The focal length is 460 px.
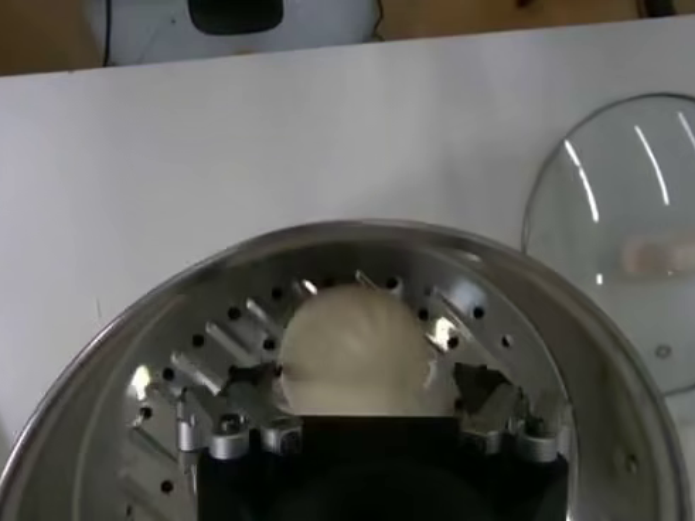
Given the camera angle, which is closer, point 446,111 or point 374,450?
point 374,450

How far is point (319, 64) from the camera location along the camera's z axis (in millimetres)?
395

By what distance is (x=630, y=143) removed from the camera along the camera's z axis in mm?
441

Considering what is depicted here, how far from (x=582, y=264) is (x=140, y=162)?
0.40m

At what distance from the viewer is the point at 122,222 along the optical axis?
1.211 ft

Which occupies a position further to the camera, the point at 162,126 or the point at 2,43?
the point at 2,43

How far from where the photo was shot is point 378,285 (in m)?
0.26

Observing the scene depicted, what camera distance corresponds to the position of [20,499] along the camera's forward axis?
7.82 inches

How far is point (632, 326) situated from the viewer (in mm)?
445

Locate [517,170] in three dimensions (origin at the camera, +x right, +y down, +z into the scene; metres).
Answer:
(0.156, -0.083, 0.426)

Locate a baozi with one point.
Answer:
(353, 348)

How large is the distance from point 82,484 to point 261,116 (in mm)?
288

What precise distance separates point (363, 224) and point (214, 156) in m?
0.24

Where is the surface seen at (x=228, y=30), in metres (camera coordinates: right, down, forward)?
(-0.222, -0.429, 0.862)

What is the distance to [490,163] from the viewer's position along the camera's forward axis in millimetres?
421

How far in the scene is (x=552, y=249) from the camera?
0.43 metres

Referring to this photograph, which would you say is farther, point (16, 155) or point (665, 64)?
point (665, 64)

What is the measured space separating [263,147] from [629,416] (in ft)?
1.03
